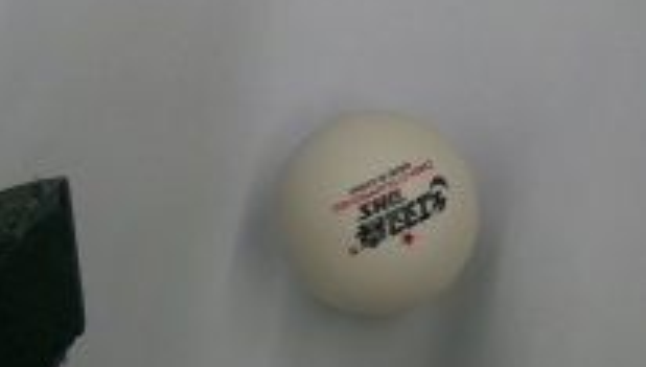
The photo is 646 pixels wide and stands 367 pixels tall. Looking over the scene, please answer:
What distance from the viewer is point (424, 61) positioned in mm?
164

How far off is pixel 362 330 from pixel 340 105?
2.10 inches

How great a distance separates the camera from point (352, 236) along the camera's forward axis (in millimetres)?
120

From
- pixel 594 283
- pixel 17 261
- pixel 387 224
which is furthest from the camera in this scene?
pixel 594 283

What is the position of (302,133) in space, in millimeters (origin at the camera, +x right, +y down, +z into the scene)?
(-5, -12, 164)

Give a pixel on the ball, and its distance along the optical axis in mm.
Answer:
(377, 211), 119 mm

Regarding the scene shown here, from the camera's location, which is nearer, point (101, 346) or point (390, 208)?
point (390, 208)

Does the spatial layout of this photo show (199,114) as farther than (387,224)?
Yes

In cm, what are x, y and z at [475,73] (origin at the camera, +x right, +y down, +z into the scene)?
(3.7, -2.7, 16.2)

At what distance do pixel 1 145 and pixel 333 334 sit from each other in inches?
3.71

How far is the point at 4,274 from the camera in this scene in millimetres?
72

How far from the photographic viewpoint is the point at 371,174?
120 millimetres

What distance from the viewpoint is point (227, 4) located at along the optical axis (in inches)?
6.76

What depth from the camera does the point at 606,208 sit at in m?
0.154

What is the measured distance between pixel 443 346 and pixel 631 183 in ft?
0.188

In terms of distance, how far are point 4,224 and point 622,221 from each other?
0.129 meters

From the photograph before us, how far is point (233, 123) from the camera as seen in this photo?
16.6 centimetres

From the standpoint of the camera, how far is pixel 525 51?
0.530 feet
